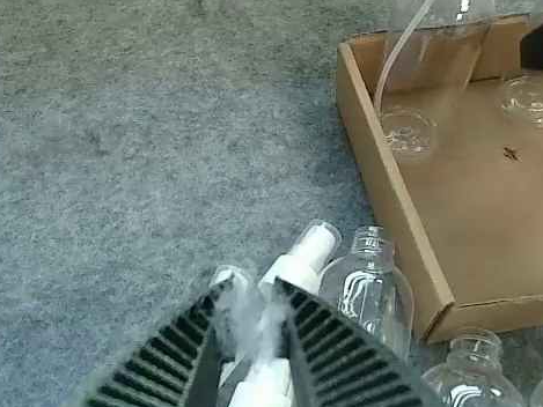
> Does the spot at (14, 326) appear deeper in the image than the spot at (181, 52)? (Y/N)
N
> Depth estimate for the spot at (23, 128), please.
294 mm.
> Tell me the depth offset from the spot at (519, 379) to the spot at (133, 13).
By about 135 mm.
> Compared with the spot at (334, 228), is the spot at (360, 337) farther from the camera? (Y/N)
N
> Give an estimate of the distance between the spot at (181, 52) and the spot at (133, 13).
roughly 52 mm
